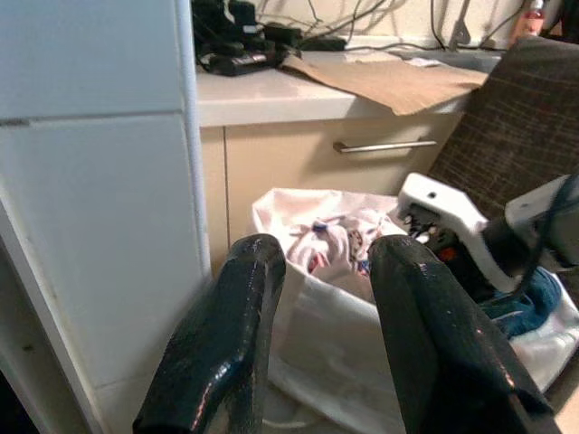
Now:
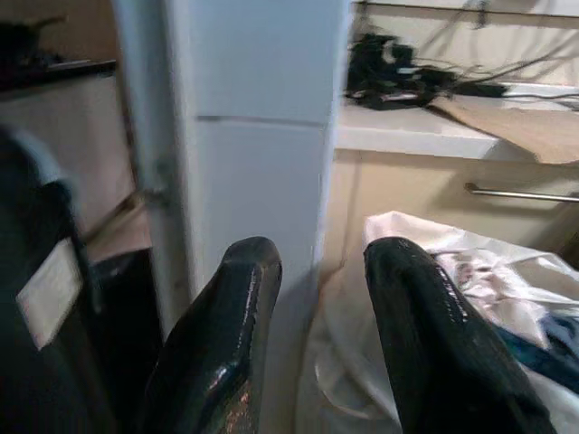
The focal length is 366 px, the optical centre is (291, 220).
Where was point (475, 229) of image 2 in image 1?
[348, 187]
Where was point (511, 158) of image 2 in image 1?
[369, 113]
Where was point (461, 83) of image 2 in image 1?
[306, 39]
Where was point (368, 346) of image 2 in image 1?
[286, 350]
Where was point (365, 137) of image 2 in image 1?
[226, 111]
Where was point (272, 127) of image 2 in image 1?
[114, 123]
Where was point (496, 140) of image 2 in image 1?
[353, 97]
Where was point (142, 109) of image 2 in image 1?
out of view
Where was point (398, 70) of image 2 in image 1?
[244, 29]
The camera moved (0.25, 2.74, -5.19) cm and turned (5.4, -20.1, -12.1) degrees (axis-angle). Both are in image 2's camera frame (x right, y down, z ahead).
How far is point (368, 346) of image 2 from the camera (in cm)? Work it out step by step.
Match in image 1: (286, 350)
Lens distortion: small
Corrected for the turn = (286, 350) rotated by (-5.4, 20.1, 12.1) degrees = (386, 407)
Disparity in y = 407 − 346 = 61 px
Pixels from centre = 407 − 220 = 187 px
Depth = (focal length × move down − pixels from centre × move ahead) / disparity = (366 × 2.74 − 187 × (-5.19)) / 61 = (1002.84 − (-970.53)) / 61 = 1973.37 / 61 = 32.4 cm
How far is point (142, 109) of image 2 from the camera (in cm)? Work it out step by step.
Match in image 1: out of view, so can't triangulate
Depth by eye ≈ 30.6 cm
